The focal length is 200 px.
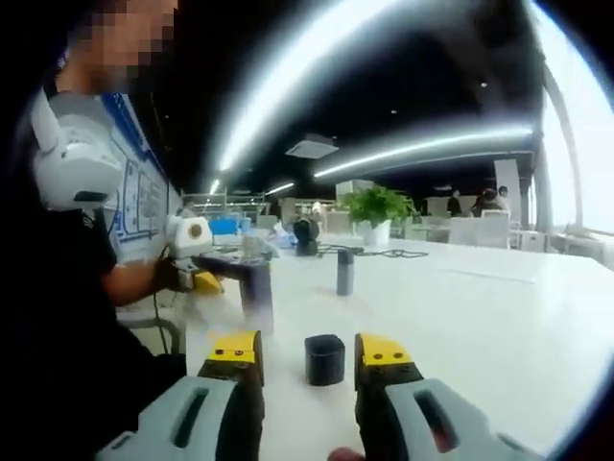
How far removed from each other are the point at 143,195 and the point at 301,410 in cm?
410.5

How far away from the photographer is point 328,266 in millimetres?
592

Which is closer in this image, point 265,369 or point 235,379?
point 235,379

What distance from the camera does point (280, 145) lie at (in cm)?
408.0

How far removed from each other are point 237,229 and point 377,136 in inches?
135.66

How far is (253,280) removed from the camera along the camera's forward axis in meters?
0.207

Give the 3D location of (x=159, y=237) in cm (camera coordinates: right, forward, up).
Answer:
(-359.1, 364.8, -2.6)

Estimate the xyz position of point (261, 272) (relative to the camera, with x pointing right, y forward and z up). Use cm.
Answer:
(-5.9, 21.0, -3.8)

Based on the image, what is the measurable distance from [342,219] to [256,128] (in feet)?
7.876

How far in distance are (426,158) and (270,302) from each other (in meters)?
5.030

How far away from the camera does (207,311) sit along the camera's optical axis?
26.9 centimetres

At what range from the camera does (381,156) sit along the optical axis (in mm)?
4243

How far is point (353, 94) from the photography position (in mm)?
2373

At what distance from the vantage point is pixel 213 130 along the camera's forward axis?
121.12 inches

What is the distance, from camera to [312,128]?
3.437 metres

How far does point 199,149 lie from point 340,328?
15.929 feet

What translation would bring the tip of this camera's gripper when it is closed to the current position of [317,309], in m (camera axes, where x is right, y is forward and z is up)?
(-0.010, 0.169, -0.056)

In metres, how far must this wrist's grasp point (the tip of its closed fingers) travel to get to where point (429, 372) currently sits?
0.114

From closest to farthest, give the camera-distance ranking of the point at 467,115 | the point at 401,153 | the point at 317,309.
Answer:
the point at 317,309 → the point at 467,115 → the point at 401,153

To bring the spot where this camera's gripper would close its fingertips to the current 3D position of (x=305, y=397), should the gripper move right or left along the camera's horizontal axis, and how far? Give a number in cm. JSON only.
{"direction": "left", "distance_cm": 2.0}

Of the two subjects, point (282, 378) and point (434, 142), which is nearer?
point (282, 378)

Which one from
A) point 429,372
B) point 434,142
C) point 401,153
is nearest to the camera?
point 429,372

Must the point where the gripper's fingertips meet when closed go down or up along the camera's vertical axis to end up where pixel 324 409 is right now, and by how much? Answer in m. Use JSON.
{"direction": "down", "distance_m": 0.071}

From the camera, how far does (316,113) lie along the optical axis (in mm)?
2943

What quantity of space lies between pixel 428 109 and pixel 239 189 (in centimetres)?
495.2

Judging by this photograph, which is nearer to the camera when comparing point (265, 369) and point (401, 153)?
point (265, 369)

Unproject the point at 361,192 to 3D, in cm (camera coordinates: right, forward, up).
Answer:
(23.1, 101.6, 22.7)
